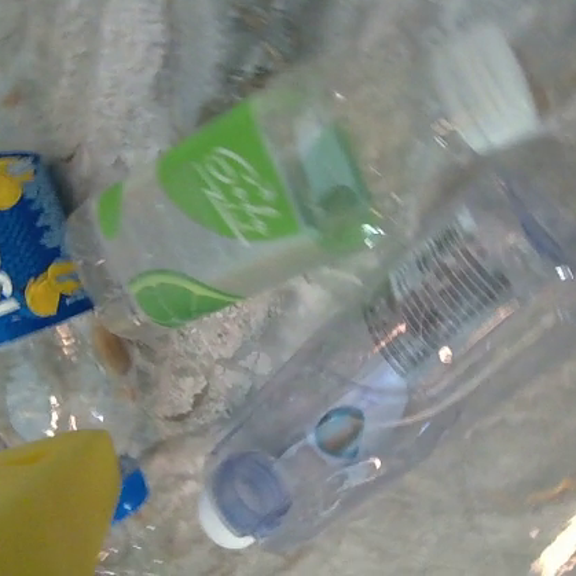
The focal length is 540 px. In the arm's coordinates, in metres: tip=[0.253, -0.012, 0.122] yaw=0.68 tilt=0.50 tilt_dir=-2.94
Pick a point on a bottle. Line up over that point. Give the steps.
Bottle: at (484, 308)
Going straight down, the gripper lands at: (444, 333)
Offset right in the picture ≈ 0.011 m
Offset up in the picture ≈ 0.008 m
Picture right, in the arm's axes = (cos(yaw), sin(yaw)) = (cos(0.68), sin(0.68)) = (0.778, 0.629)
Picture up, in the arm's axes = (-sin(yaw), cos(yaw)) = (-0.629, 0.778)
Move = offset right · picture right + offset up · picture up = 0.011 · (0.778, 0.629) + 0.008 · (-0.629, 0.778) = (0.004, 0.013) m
Goal = tip + move = (0.253, -0.012) + (0.004, 0.013) = (0.257, 0.001) m
Distance to move = √(0.004² + 0.013²) = 0.014 m
Lined up already (within 0.02 m)? 0.014 < 0.02, so yes
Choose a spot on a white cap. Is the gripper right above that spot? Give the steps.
White cap: at (215, 528)
Going straight down, the gripper lands at: (444, 333)
Offset right in the picture ≈ -0.093 m
Offset up in the picture ≈ -0.099 m
Picture right, in the arm's axes = (cos(yaw), sin(yaw)) = (cos(0.68), sin(0.68)) = (0.778, 0.629)
Picture up, in the arm's axes = (-sin(yaw), cos(yaw)) = (-0.629, 0.778)
Move = offset right · picture right + offset up · picture up = -0.093 · (0.778, 0.629) + (-0.099) · (-0.629, 0.778) = (-0.010, -0.136) m
Goal = tip + move = (0.253, -0.012) + (-0.010, -0.136) = (0.243, -0.148) m
Distance to move = √((-0.010)² + (-0.136)²) = 0.136 m
Lined up (within 0.02 m)? 0.136 ≥ 0.02, so no
